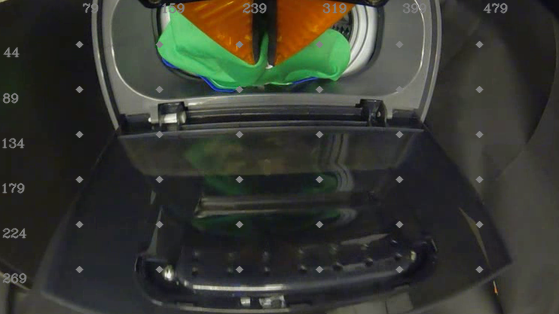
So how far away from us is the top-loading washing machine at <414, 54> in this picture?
The camera is 23.5 cm from the top-loading washing machine at <414, 54>.
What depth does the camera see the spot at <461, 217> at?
Around 16.3 cm.
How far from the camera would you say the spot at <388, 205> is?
About 17.7 cm from the camera.
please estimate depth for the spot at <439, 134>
Roughly 60.8 cm from the viewpoint.
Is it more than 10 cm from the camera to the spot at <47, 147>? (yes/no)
yes
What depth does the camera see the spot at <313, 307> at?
The spot at <313, 307> sits about 11.6 cm away.
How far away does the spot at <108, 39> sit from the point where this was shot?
18.6 cm, roughly.
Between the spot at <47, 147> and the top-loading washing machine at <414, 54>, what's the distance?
Somewhere around 47.3 cm.
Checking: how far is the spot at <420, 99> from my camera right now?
I'd estimate 26.5 cm.
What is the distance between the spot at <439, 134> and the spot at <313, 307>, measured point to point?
The distance is about 68.7 cm.
